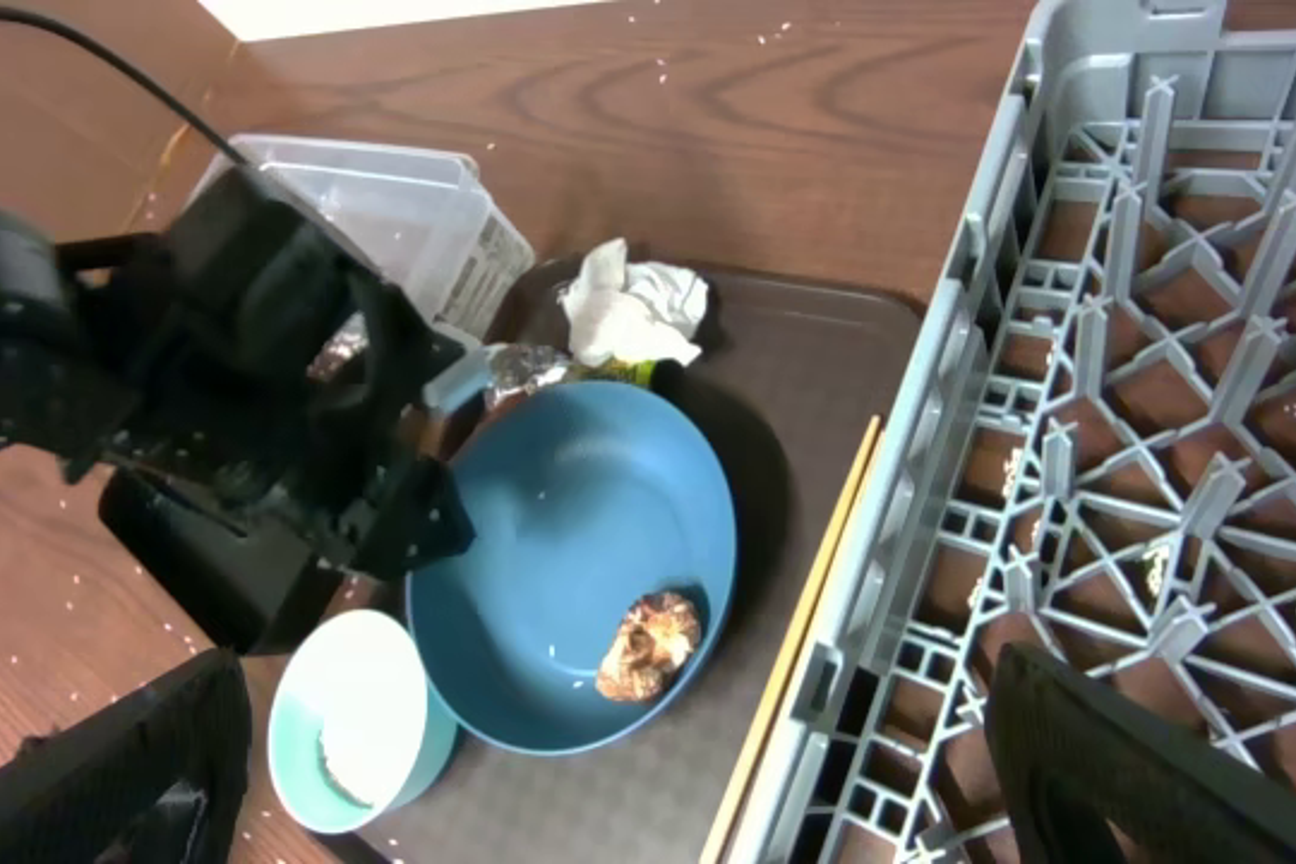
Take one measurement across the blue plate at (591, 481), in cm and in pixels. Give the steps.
Actual size: about 19.9 cm
Edge pixels: (508, 746), (648, 394)
Size in the image = sqrt((648 - 508)^2 + (746 - 394)^2) = 379 px
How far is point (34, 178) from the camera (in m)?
0.846
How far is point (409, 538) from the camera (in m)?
0.390
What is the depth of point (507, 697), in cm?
42.3
